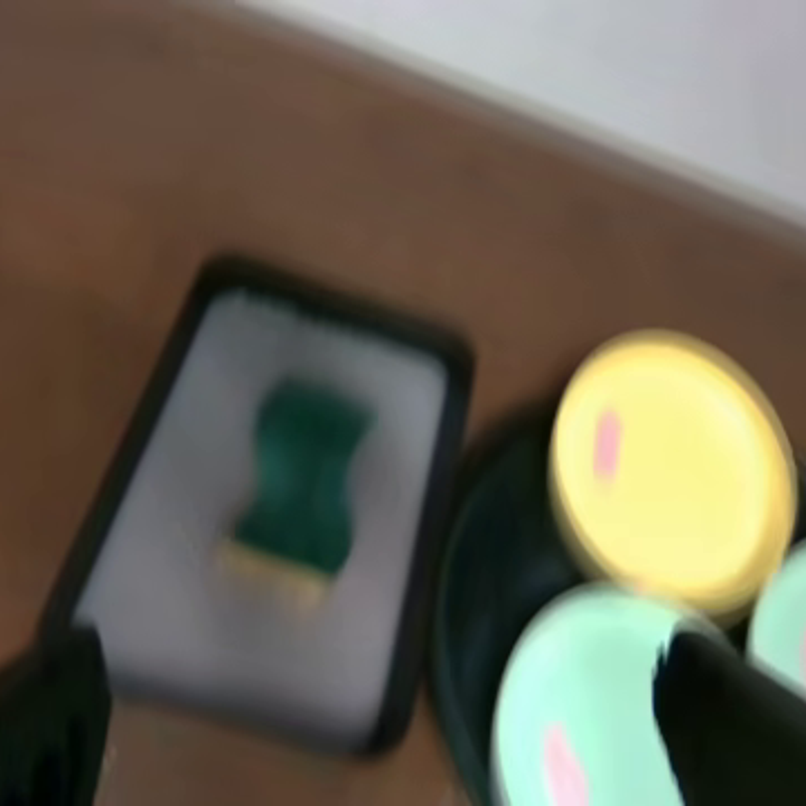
(1) How far apart are the fingertips and the green sponge seen at x=296, y=522?
Options: 39.3 inches | 18.2 inches | 26.8 inches | 12.4 inches
Solution: 12.4 inches
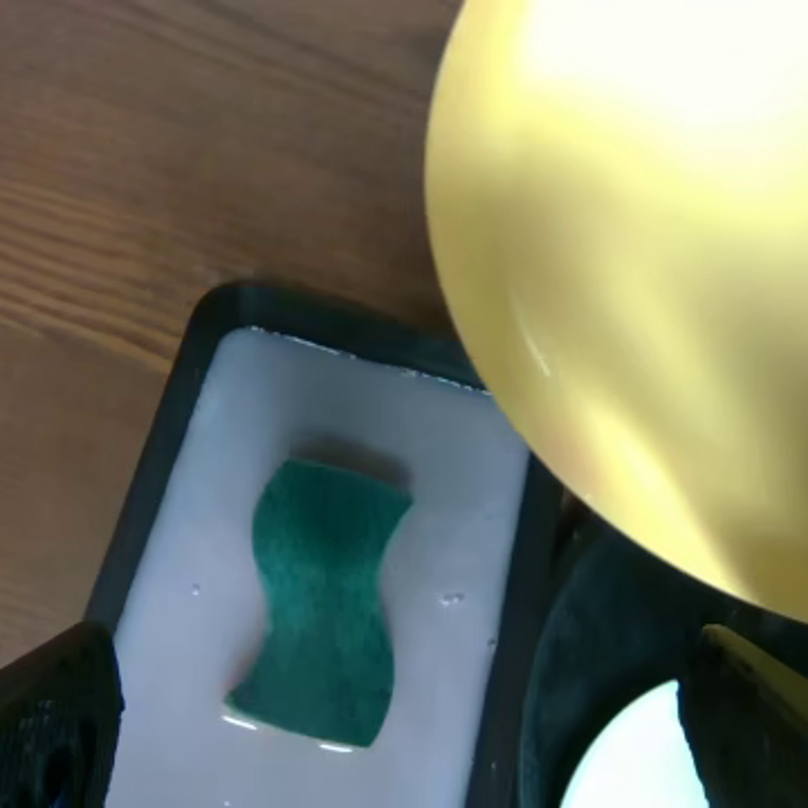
(2) How far apart are the fingertips and the green sponge seen at x=315, y=692?
Options: 82.2 inches | 9.1 inches | 18.9 inches | 39.4 inches
Solution: 9.1 inches
